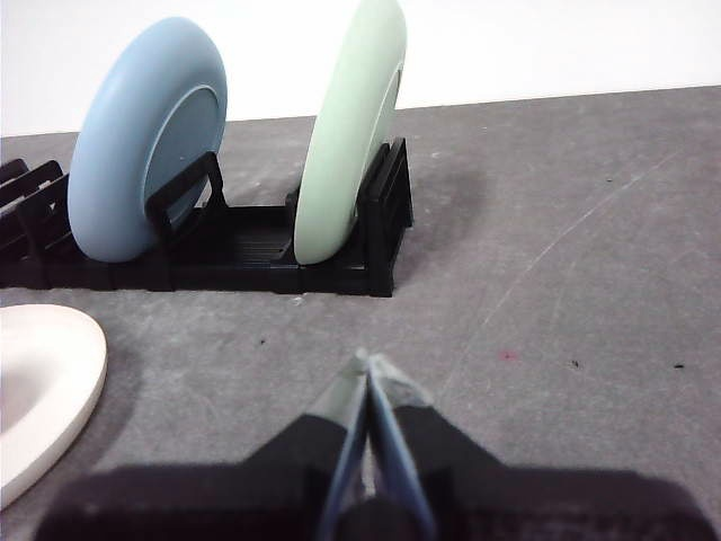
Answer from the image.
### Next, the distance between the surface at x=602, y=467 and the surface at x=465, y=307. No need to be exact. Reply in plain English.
I get 134 millimeters.

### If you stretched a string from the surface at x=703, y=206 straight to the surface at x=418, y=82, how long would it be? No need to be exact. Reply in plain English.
Roughly 441 millimeters in a straight line.

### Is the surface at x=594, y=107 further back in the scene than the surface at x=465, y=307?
yes

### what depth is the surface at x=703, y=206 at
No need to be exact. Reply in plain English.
Maybe 409 millimeters.

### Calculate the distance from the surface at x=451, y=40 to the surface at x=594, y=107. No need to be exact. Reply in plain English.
~210 millimeters

